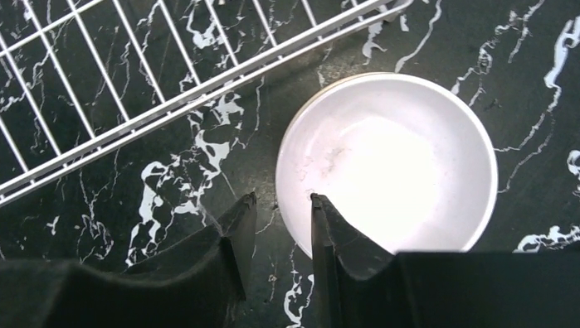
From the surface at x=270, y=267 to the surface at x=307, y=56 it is 16.3 centimetres.
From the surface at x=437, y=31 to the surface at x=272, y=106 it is 12.7 centimetres.
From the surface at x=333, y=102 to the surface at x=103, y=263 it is 23.9 centimetres.
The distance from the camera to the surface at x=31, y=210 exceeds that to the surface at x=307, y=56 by 4.1 centimetres.
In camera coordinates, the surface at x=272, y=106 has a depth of 26.4 centimetres.
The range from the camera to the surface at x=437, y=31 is 24.5 centimetres.
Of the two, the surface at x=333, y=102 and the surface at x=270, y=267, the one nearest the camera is the surface at x=333, y=102.
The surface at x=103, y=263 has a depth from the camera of 29.9 centimetres.
